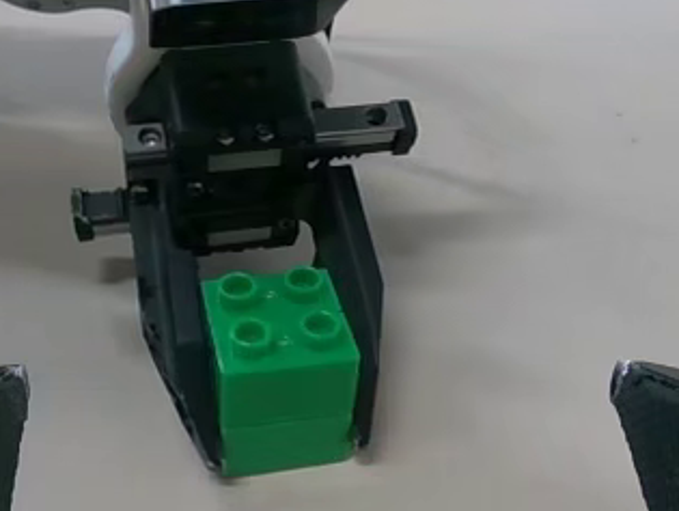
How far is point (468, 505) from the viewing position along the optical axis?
0.633 ft

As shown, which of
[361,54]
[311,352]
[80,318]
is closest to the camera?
[311,352]

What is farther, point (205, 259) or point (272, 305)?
point (205, 259)

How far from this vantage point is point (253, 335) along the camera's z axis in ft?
0.60

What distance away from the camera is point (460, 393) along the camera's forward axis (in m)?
0.22

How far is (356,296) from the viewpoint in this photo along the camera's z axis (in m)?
0.21

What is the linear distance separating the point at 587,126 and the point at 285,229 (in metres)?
0.15

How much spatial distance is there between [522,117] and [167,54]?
0.522 ft

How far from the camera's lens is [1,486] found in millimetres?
87

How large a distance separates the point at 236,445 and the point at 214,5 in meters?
0.09

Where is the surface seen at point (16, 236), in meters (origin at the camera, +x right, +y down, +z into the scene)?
(-0.100, -0.006, 0.258)

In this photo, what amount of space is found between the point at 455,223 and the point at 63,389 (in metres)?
0.13

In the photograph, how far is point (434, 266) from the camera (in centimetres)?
25.6

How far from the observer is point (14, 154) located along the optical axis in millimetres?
294

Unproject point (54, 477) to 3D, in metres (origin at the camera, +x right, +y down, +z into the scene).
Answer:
(-0.066, 0.051, 0.190)

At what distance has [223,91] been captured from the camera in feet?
0.69

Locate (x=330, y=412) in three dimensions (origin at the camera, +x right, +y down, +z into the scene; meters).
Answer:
(-0.002, 0.035, 0.189)

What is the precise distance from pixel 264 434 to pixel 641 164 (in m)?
0.18

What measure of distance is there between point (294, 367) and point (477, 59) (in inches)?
8.68

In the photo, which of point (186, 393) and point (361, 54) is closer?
point (186, 393)

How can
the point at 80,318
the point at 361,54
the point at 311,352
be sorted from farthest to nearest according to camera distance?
1. the point at 361,54
2. the point at 80,318
3. the point at 311,352

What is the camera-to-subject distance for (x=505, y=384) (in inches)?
8.74

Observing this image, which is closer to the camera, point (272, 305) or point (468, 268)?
point (272, 305)
